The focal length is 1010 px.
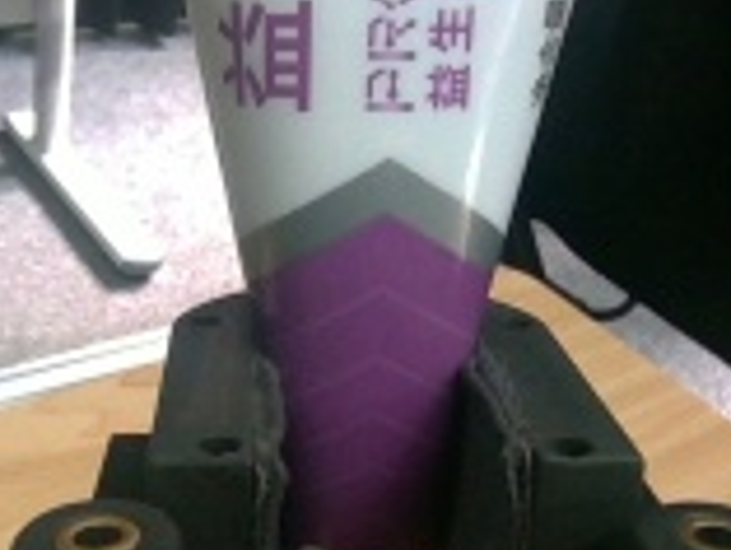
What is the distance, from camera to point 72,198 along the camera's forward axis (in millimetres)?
1581

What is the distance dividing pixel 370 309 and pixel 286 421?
0.013 m

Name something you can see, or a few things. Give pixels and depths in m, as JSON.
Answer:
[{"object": "tube", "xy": [384, 212], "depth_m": 0.085}]

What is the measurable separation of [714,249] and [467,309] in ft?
4.003

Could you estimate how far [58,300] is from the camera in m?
1.416

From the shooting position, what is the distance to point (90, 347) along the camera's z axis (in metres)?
1.341

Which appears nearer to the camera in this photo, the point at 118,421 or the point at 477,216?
the point at 477,216

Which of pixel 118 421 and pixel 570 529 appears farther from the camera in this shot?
pixel 118 421

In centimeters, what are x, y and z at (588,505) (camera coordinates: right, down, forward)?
(1.7, 1.8, 7.9)

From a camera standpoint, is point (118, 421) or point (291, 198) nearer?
point (291, 198)

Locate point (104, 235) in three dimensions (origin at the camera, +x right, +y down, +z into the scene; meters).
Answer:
(-0.399, -0.060, 1.518)

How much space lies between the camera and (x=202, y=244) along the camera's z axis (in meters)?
1.618

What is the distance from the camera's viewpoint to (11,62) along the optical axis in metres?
2.020

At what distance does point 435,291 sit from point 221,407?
2.1cm

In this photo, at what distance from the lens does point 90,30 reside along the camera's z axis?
2216mm

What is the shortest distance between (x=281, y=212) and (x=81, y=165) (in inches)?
65.68

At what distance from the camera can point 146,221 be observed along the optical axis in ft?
5.386

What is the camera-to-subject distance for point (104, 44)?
2198 millimetres
